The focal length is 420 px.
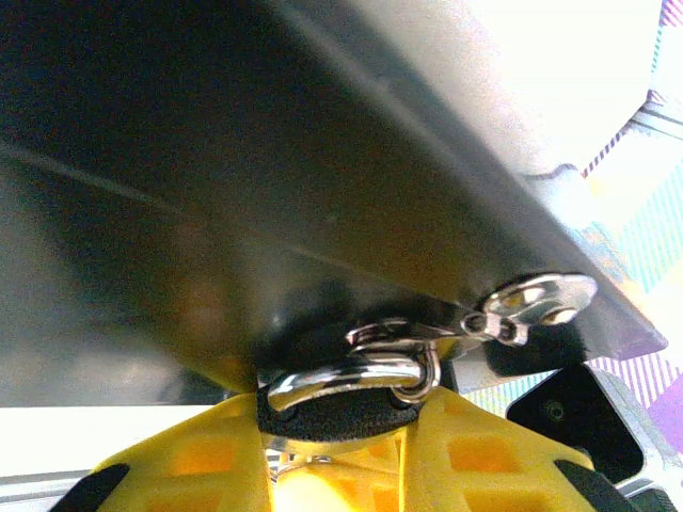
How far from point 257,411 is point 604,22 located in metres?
0.516

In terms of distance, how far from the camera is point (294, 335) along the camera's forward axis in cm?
6.8

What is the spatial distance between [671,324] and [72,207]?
721 millimetres

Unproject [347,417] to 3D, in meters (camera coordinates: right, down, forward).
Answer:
(0.002, 0.029, 0.076)

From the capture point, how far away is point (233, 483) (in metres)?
0.058

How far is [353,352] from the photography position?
0.232ft

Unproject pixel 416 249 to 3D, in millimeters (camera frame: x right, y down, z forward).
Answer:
(10, -1, 54)

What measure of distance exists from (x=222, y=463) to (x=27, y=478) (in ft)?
1.115

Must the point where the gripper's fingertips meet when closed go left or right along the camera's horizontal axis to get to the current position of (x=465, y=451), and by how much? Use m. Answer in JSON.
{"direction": "right", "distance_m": 0.021}

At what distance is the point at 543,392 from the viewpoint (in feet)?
0.522

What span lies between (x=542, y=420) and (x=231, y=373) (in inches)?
5.15

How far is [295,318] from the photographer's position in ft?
0.208

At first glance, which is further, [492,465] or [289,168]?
[492,465]

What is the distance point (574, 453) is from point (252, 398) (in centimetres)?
5.8

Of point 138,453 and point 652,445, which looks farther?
point 652,445

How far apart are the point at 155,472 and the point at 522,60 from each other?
417 millimetres

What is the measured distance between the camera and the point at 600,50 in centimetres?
44.4

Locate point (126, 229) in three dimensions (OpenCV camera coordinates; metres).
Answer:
(-0.021, -0.003, 0.042)

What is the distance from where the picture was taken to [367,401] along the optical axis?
76mm

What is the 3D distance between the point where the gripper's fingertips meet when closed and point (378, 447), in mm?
50

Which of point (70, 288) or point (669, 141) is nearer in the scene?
point (70, 288)

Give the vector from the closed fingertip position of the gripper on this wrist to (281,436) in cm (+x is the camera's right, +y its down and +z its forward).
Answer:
(-1.0, -0.4, -1.9)

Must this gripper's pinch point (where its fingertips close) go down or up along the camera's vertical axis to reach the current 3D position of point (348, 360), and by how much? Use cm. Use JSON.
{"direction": "up", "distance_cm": 1.8}

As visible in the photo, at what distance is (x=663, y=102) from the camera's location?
24.31 inches

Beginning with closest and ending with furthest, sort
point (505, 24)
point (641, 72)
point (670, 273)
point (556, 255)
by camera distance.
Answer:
point (556, 255) → point (505, 24) → point (641, 72) → point (670, 273)

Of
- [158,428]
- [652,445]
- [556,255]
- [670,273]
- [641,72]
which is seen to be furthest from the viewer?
[670,273]

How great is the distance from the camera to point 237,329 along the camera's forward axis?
64mm
